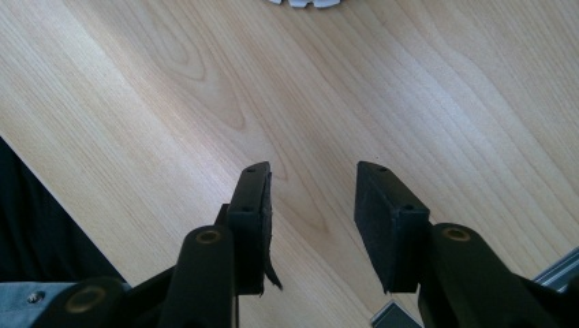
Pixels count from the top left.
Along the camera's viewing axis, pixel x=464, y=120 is 6.8 inches out.
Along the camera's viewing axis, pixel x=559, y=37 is 6.6 inches out.
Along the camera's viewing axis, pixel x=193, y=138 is 7.0 inches out.
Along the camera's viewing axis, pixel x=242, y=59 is 6.8 inches out.
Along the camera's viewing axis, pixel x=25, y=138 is 7.0 inches out.
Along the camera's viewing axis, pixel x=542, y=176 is 6.9 inches out.
